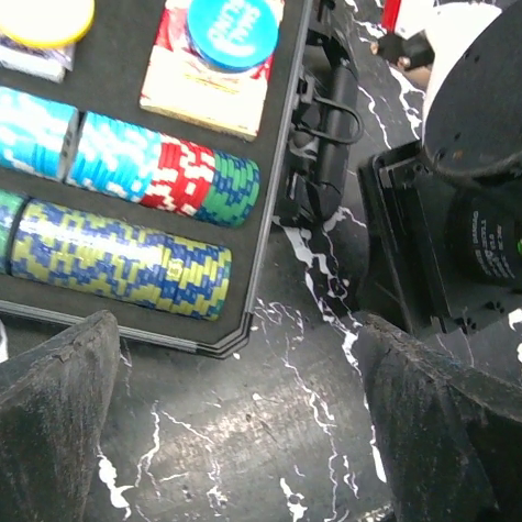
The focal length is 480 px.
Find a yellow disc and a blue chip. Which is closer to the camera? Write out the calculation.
Yellow disc: pixel (47, 24), depth ≈ 22.7 cm
Blue chip: pixel (231, 24), depth ≈ 25.0 cm
Depths: 22.7 < 25.0
Answer: yellow disc
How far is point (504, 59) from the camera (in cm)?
12.3
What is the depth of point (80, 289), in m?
0.230
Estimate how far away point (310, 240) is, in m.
0.325
